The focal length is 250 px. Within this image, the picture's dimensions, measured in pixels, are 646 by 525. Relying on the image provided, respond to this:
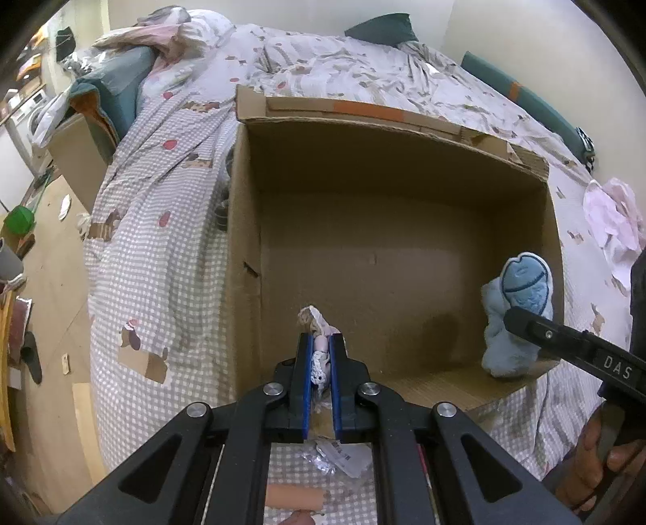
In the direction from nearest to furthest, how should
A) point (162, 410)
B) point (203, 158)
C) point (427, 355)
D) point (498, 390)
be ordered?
point (498, 390), point (162, 410), point (427, 355), point (203, 158)

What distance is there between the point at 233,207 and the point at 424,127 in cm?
31.2

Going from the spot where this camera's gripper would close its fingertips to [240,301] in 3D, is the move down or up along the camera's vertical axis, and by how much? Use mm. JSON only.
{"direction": "up", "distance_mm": 20}

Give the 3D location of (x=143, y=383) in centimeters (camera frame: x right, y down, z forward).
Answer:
(-16.2, 9.9, 17.0)

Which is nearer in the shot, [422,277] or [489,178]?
[489,178]

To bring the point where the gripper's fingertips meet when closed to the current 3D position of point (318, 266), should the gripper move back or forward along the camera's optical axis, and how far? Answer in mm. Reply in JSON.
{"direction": "forward", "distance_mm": 93}

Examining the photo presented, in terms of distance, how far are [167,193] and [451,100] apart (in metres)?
0.870

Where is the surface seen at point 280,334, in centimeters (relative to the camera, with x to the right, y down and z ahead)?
(-3.4, 5.1, 20.9)

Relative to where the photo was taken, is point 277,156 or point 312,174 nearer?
point 277,156

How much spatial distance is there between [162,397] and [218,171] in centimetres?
27.6

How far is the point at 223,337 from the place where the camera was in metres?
0.204

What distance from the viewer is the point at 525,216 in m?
0.197

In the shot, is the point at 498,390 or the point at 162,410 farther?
the point at 162,410

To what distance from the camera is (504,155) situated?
0.212 m

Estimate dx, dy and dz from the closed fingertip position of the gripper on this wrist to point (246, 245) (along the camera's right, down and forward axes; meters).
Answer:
(-0.046, -0.053, 0.019)

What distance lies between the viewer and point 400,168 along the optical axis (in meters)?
0.182

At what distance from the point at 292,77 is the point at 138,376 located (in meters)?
0.642

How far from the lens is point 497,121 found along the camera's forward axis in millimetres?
580

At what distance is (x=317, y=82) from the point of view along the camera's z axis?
0.466 m

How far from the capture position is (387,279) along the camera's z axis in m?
0.230

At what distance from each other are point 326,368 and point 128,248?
0.278m

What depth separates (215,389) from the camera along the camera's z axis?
177mm

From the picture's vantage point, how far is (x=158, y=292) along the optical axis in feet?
0.701

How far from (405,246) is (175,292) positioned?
23.4 cm

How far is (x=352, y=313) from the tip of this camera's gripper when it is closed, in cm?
9.4

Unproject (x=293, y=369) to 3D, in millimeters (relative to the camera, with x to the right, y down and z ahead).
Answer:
(-10, 37, 91)

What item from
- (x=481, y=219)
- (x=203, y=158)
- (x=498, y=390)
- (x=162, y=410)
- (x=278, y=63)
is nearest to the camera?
(x=498, y=390)
